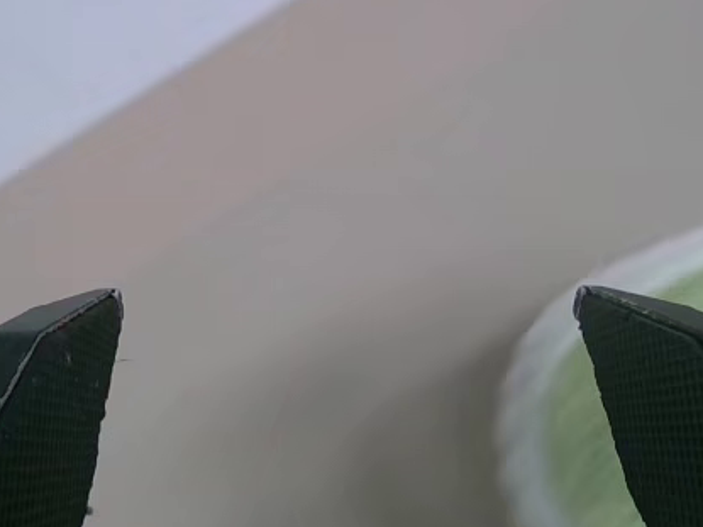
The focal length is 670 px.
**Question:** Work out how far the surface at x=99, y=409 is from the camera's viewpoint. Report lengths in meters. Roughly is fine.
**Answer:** 0.09 m

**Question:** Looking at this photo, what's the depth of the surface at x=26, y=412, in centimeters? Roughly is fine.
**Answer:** 7 cm

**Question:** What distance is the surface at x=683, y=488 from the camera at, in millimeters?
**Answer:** 80 mm

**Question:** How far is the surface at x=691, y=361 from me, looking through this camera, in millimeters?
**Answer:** 79 mm

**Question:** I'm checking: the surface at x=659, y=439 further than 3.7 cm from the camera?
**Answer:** Yes

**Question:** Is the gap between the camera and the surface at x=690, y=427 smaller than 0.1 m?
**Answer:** Yes

